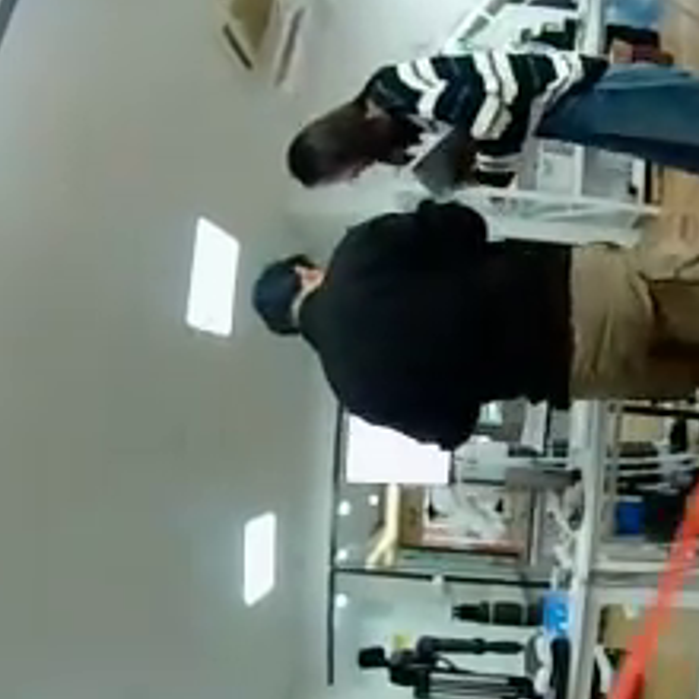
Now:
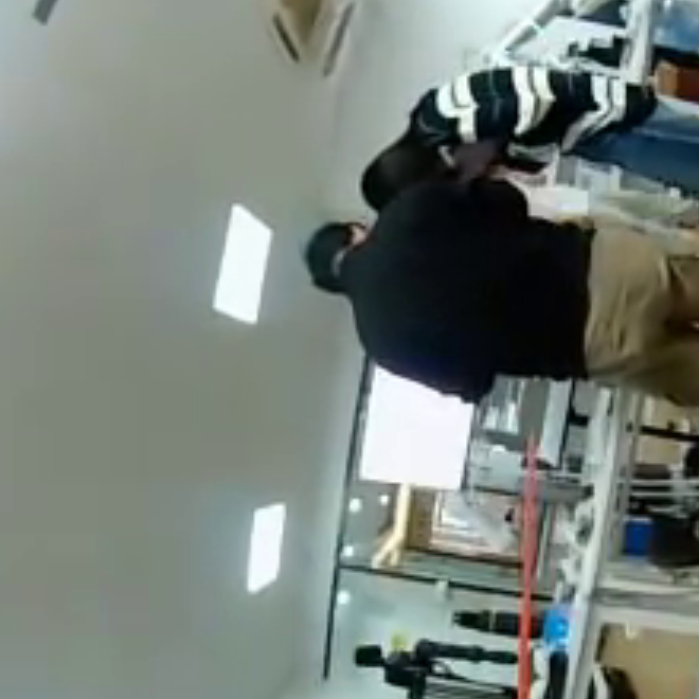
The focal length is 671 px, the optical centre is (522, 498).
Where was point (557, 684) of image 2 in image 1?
[561, 670]
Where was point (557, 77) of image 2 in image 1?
[516, 58]
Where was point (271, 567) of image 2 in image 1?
[266, 577]
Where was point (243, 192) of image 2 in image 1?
[206, 206]
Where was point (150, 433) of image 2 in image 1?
[135, 455]
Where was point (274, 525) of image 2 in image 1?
[266, 536]
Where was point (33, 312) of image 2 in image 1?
[7, 345]
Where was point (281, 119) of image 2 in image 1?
[239, 129]
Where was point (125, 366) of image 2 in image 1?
[104, 390]
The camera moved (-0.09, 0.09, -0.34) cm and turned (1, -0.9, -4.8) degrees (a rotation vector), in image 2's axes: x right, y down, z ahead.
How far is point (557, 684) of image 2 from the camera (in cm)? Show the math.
Match in image 1: (561, 670)
Lens distortion: small
Without the rotation = (561, 670) rotated by (-1, 0.9, 4.8) degrees = (557, 686)
Parallax in y = 686 − 684 = 2 px, too small to triangulate
Depth by eye ≈ 182.7 cm
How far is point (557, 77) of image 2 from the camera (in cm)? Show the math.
Match in image 1: (516, 58)
Lens distortion: too large to triangulate
Depth by eye ≈ 134.5 cm
